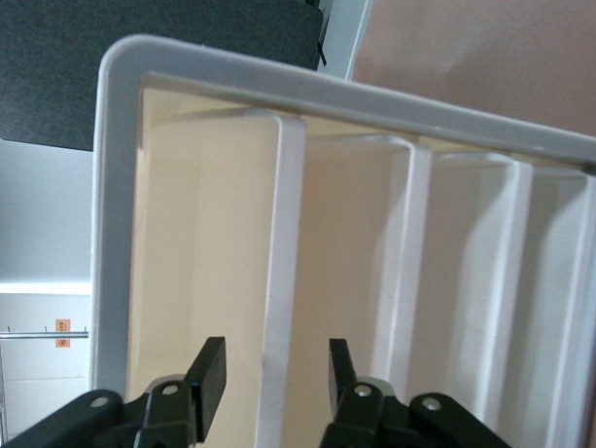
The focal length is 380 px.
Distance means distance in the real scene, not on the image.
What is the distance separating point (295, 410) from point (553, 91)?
29.4 cm

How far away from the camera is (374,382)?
0.408 feet

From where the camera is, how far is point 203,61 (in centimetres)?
13.4

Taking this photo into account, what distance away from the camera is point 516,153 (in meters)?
0.204

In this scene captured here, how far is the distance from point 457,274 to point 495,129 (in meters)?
0.093

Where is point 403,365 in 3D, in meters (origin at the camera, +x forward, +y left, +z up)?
(0.188, -0.053, -0.071)

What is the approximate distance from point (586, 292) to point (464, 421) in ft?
0.639

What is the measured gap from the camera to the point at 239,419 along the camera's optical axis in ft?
0.642

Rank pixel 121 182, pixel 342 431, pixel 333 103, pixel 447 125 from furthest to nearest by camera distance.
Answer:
pixel 447 125, pixel 333 103, pixel 121 182, pixel 342 431

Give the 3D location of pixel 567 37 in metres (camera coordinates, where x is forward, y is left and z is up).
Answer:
(0.278, -0.199, 0.138)

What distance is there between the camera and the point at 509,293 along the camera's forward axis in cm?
20.9

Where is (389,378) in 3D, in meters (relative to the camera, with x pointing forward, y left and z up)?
(0.187, -0.046, -0.077)

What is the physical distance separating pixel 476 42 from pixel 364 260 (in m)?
0.280

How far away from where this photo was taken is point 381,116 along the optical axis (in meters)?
0.165

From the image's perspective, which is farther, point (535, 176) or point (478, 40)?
point (478, 40)

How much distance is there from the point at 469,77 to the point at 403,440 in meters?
0.358

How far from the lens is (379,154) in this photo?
19.4 centimetres

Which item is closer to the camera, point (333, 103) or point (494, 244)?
point (333, 103)

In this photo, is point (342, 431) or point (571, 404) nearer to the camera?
point (342, 431)

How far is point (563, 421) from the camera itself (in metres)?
0.242

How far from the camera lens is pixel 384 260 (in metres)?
0.197

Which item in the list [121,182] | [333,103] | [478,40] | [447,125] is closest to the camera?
[121,182]

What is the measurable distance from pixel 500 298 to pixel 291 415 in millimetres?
136
